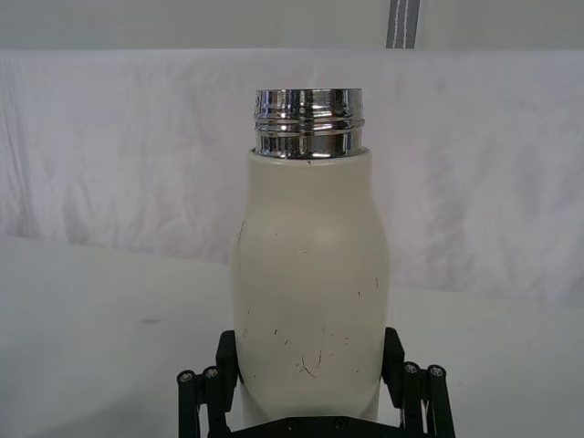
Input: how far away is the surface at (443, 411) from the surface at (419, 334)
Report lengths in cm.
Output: Estimated: 26.9 cm.
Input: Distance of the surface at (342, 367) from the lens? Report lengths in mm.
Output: Depth: 142 mm.
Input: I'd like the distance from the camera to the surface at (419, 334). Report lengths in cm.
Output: The surface at (419, 334) sits about 38.9 cm away.
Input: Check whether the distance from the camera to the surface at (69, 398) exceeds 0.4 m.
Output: nope
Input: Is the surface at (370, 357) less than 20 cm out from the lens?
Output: yep
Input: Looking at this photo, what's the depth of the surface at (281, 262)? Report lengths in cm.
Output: 12.9 cm from the camera.
